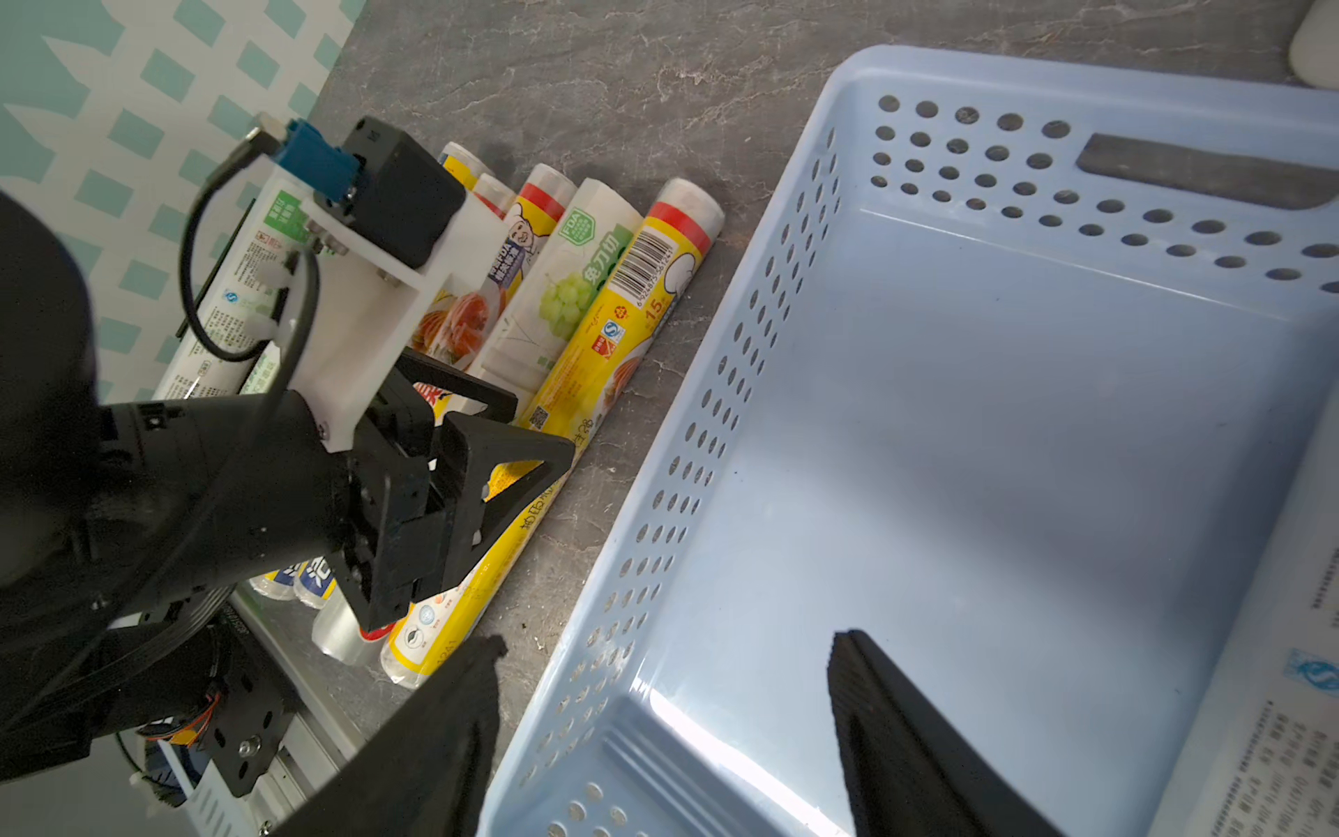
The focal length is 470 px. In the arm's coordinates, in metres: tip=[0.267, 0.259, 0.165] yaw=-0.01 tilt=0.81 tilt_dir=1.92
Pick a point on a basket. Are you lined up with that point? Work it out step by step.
Basket: pixel (978, 446)
Spot straight below the gripper: (770, 603)
Error right in the image ≈ 0.100 m
Error up in the image ≈ 0.067 m
Image right, in the arm's axes = (cos(yaw), sin(yaw)) = (cos(-0.01), sin(-0.01)) = (1.000, -0.010)
Image up, in the arm's axes = (-sin(yaw), cos(yaw)) = (0.010, 1.000)
Move = error right * image right + error up * image up = 0.100 * (1.000, -0.010) + 0.067 * (0.010, 1.000) = (0.101, 0.066) m
Target = tip + move = (0.267, 0.259) + (0.101, 0.066) = (0.368, 0.325) m
Distance to move = sqrt(0.101^2 + 0.066^2) = 0.121 m
Lined up (within 0.02 m)? 0.121 >= 0.02, so no
